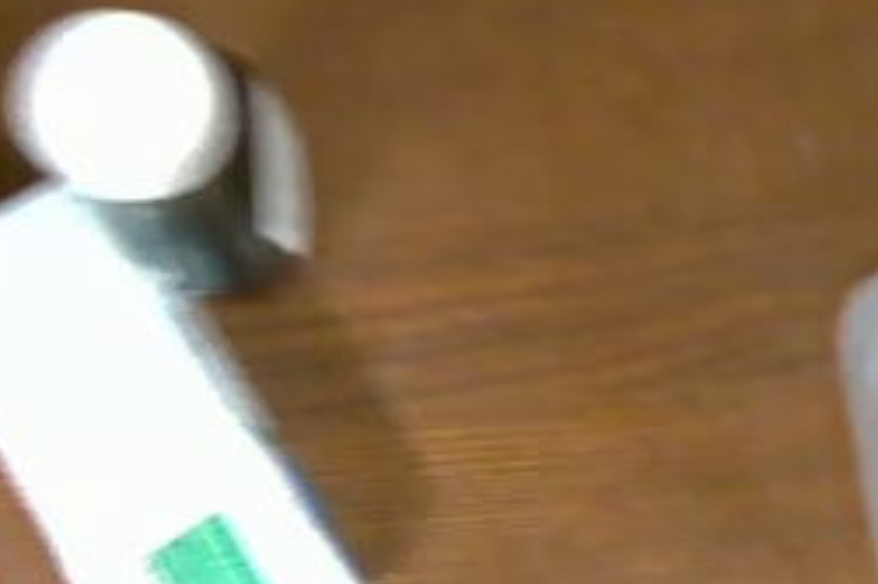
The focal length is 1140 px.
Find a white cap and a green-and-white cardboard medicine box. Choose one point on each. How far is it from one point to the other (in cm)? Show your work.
White cap: pixel (124, 85), depth ≈ 18.6 cm
Green-and-white cardboard medicine box: pixel (92, 375), depth ≈ 25.2 cm
Gap across the image ≈ 6.8 cm
Depth gap = 25.2 − 18.6 = 6.6 cm
Straight-line distance = √(gap across the image² + depth gap²) = √(6.8² + 6.6²) = 9.5 cm
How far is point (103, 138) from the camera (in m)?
0.185
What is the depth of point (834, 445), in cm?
29.1
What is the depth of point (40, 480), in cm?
24.7
